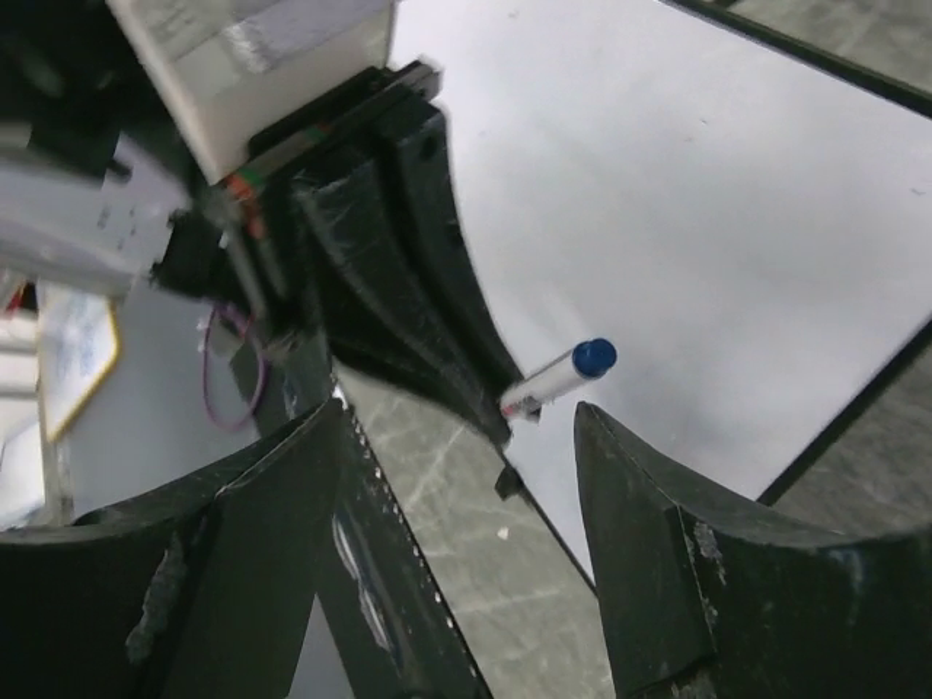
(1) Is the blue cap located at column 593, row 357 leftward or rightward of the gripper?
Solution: right
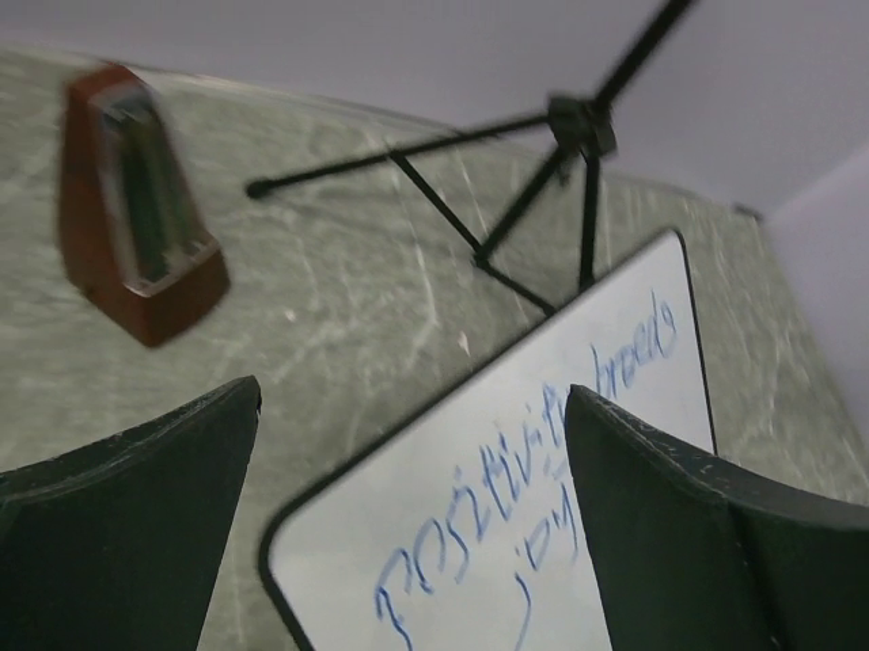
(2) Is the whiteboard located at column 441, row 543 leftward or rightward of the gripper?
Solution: right
